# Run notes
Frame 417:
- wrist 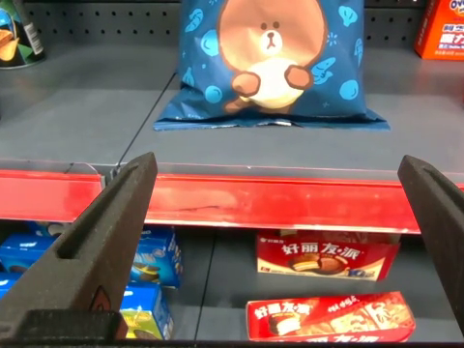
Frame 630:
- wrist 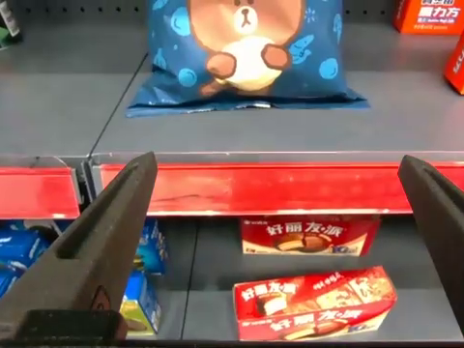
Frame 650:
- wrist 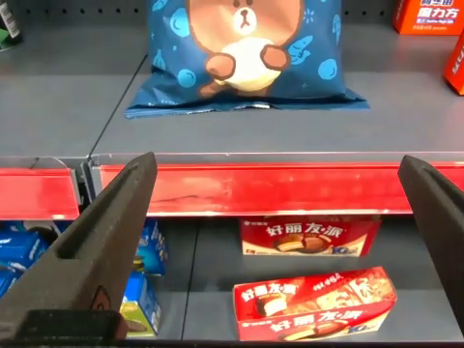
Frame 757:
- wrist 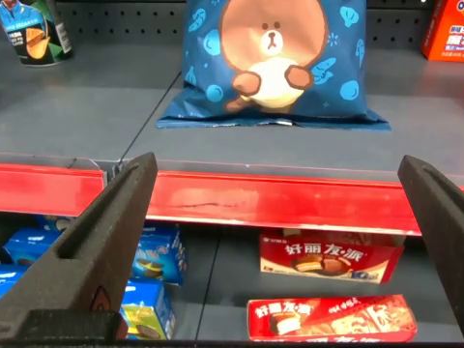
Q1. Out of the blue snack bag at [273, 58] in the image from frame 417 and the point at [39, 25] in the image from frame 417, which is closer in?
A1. the blue snack bag at [273, 58] in the image from frame 417

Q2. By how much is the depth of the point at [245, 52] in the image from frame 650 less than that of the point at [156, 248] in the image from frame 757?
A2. 31.1 cm

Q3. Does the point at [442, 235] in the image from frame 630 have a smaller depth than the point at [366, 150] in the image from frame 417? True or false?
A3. true

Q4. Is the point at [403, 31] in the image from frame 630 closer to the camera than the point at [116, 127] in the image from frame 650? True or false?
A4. false

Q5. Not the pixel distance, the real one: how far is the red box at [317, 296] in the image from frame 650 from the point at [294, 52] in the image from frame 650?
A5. roughly 37.0 cm

